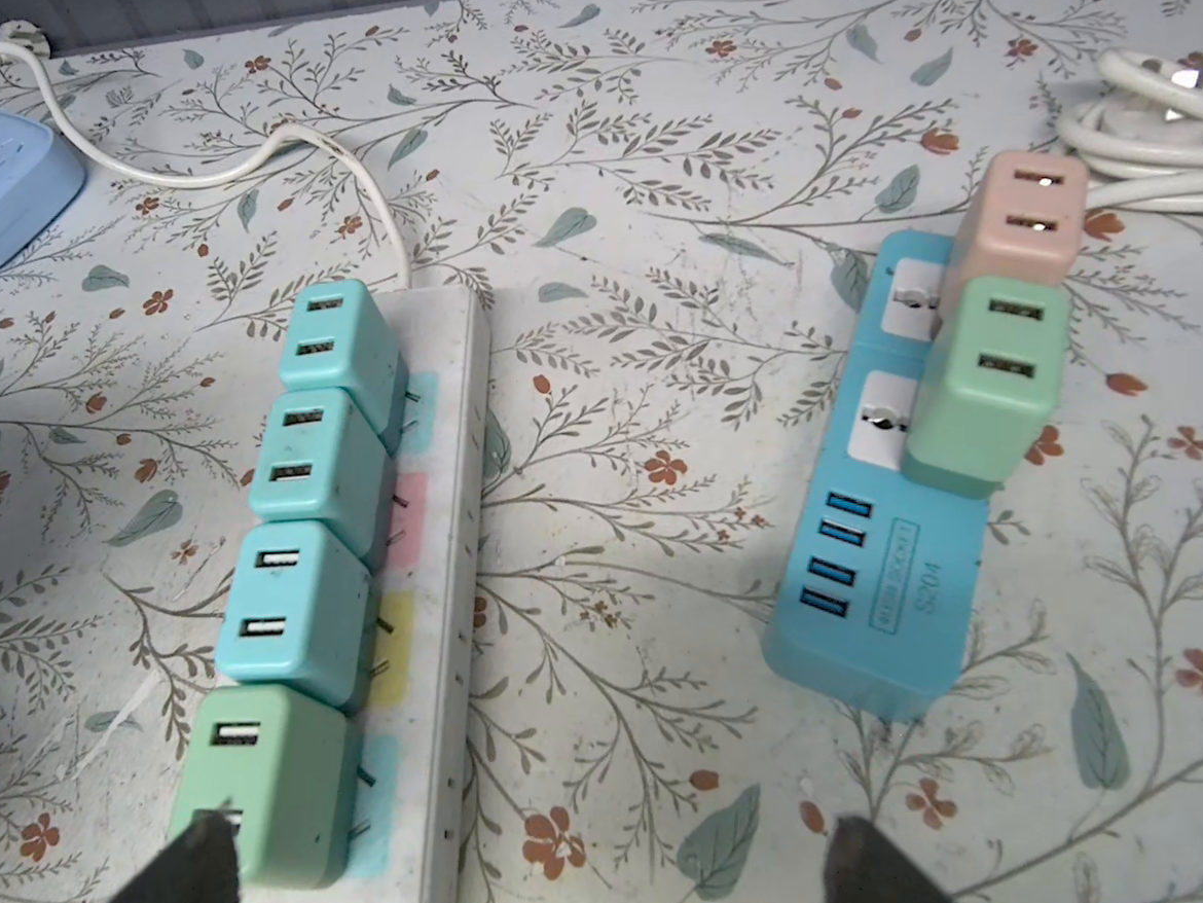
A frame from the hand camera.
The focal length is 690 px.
Since the green plug won't move, the white power strip located at (451, 605) must go to the left in the image to meet it.
With respect to the green plug, the blue strip located at (878, 584) is positioned to the right in the frame.
In this shot, the vertical image direction of the white power strip located at (451, 605) with respect to the green plug is up.
